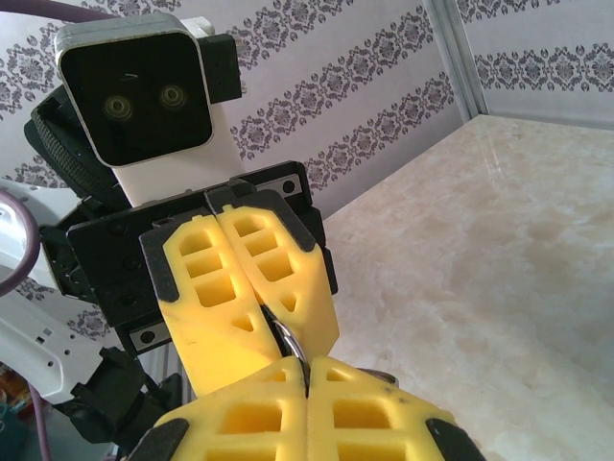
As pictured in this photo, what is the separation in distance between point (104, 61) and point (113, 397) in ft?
1.401

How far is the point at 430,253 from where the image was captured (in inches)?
20.44

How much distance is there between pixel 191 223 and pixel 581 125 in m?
0.703

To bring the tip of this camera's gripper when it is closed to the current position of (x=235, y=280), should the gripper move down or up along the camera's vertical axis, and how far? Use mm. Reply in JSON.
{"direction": "up", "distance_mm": 22}

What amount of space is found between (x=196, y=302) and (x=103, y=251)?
0.201 ft

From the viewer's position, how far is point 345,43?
2.278 ft

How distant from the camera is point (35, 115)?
0.630 ft

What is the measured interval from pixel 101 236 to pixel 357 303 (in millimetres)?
413

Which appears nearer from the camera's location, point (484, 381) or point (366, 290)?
point (484, 381)

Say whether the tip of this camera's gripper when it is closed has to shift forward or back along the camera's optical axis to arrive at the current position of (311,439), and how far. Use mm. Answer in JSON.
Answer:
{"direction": "back", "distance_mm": 34}

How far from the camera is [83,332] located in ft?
2.432

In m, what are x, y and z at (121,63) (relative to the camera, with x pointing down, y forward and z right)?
(-0.054, 0.117, -0.058)

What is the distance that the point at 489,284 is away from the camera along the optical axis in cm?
42.7

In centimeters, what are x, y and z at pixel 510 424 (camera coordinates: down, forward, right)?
(15.6, 30.8, 16.8)

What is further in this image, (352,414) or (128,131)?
(128,131)

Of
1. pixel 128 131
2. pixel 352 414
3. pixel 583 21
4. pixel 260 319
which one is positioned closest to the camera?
pixel 352 414

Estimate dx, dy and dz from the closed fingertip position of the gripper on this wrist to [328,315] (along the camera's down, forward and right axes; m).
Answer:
(-0.011, 0.022, 0.006)

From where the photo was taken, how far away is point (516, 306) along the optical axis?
38.8cm

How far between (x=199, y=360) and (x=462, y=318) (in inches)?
14.61

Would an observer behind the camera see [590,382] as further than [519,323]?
No

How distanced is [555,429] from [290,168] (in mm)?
293

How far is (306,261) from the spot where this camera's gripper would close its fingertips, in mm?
34

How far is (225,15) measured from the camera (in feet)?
2.045

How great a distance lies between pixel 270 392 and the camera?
0.073 metres

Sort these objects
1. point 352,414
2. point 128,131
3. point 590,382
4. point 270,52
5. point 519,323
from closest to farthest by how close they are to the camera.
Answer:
1. point 352,414
2. point 128,131
3. point 590,382
4. point 519,323
5. point 270,52

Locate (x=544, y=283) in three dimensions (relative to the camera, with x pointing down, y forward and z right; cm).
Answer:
(5.2, 39.2, 24.9)

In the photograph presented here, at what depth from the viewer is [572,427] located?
28.5 centimetres
